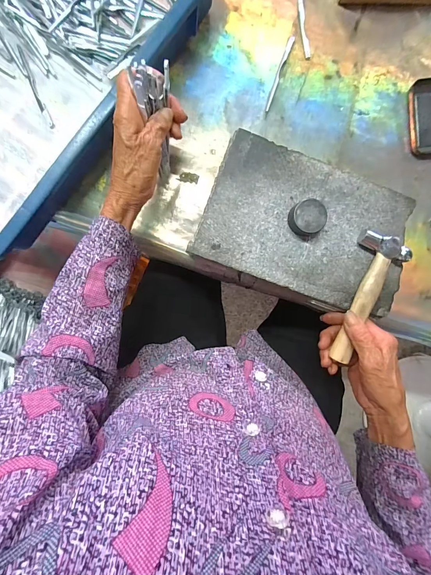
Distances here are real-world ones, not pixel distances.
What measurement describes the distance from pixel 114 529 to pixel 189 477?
0.161ft

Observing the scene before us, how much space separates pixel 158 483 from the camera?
0.581ft

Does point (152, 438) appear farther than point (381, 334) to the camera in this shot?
No

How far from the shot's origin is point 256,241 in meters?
0.337

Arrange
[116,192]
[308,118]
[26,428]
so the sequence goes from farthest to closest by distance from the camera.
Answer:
1. [308,118]
2. [116,192]
3. [26,428]

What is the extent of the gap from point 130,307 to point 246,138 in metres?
0.308

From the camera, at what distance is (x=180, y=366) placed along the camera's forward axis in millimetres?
347

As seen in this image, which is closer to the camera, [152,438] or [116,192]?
[152,438]

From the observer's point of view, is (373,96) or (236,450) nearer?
(236,450)

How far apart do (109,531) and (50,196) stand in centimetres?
29.8

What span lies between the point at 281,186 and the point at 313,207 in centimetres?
4.6

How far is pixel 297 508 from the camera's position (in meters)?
0.202

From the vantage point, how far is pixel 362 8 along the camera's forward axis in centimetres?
40.8

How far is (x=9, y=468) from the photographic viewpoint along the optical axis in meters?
0.185

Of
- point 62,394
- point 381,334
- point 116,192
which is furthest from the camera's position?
point 381,334

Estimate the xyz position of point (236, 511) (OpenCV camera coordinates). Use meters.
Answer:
(0.013, 0.138, 0.181)

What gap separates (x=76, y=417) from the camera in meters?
0.242

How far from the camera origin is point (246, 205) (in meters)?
0.335

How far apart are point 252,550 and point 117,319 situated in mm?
211

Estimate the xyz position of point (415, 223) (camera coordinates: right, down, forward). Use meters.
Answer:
(0.284, -0.091, 0.414)

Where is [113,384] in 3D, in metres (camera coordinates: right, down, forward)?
(-0.132, 0.126, 0.379)

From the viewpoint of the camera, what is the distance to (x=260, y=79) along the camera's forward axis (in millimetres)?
395

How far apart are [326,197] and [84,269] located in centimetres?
27.7
